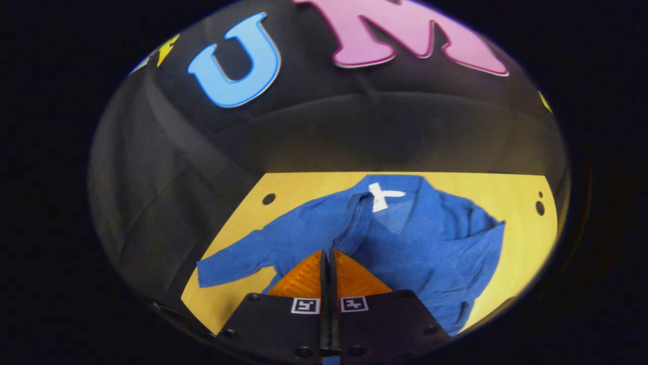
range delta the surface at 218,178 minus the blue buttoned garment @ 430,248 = 42 cm
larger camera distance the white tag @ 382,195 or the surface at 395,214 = the white tag @ 382,195
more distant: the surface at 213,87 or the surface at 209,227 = the surface at 209,227
